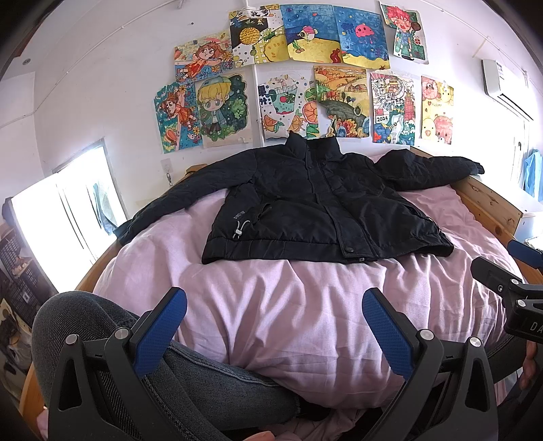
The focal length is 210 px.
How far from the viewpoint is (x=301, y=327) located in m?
0.217

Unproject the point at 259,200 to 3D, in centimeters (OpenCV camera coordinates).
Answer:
(-4.2, -7.6, 54.0)

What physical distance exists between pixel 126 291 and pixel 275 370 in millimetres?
249

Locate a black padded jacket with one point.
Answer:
(315, 206)

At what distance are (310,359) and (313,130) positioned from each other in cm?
91.7

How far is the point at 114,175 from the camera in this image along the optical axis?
101.1 cm

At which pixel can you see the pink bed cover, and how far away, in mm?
(288, 305), 234 mm

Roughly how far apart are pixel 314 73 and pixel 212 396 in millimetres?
1060

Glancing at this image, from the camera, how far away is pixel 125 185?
1.054 metres

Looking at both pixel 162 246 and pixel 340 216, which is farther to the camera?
pixel 340 216

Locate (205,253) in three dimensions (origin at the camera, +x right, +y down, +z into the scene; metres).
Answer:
(-0.111, 0.038, 0.317)

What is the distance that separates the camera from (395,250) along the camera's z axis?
294mm

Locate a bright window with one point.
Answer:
(65,217)

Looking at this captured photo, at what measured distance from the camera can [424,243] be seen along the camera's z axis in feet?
0.932

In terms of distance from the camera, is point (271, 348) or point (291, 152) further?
point (291, 152)

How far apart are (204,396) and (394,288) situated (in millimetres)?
260

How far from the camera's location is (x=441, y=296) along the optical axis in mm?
216

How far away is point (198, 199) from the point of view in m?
0.505

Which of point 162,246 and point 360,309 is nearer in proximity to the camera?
point 360,309

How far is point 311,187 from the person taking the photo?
0.611 metres
